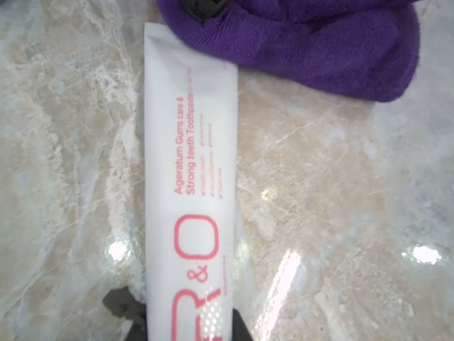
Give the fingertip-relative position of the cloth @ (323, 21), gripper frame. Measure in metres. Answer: right by 0.066 m, up by 0.093 m and forward by 0.082 m
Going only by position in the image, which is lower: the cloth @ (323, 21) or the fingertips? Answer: the fingertips
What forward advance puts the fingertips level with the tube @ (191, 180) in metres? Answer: approximately 0.020 m
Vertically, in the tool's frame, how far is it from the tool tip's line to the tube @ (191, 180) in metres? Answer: up by 0.043 m
